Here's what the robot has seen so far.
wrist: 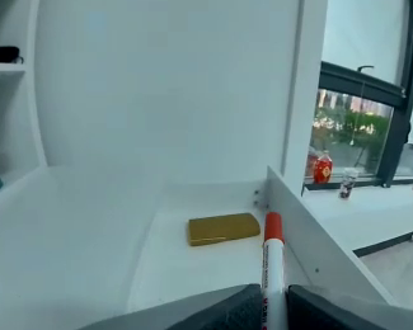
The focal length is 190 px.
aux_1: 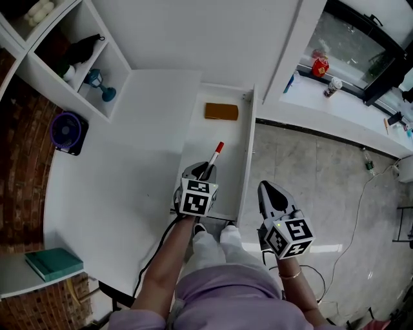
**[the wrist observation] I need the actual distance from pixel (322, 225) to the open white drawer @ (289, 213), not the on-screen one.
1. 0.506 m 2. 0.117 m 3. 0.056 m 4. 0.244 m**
2

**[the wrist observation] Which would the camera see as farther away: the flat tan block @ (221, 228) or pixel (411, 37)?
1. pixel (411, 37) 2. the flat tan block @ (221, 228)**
1

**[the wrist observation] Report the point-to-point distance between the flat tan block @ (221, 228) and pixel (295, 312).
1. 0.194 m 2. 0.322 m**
2

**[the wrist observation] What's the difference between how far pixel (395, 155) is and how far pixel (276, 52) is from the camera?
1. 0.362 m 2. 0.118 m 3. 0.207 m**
1

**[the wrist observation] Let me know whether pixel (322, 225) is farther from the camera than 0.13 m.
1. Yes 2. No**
1

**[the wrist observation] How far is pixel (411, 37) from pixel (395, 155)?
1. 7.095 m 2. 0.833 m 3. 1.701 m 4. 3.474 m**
2

